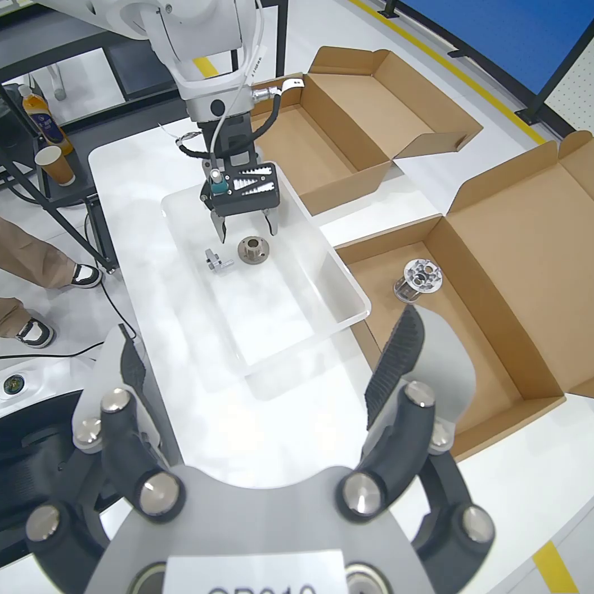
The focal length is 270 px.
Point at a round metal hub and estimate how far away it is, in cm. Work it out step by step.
Location: (252, 250)
Edge pixels: (238, 250), (268, 250)
Size in pixels = 268 - 238 = 30 px
Physical size ~ 5.3 cm
Depth = focal length * physical size / size in pixels = 270 * 5.3 / 30 = 47.7 cm
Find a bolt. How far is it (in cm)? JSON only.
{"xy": [418, 392], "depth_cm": 7.5}
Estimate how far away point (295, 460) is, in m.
0.360
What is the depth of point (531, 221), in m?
0.387
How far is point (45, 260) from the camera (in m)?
0.974
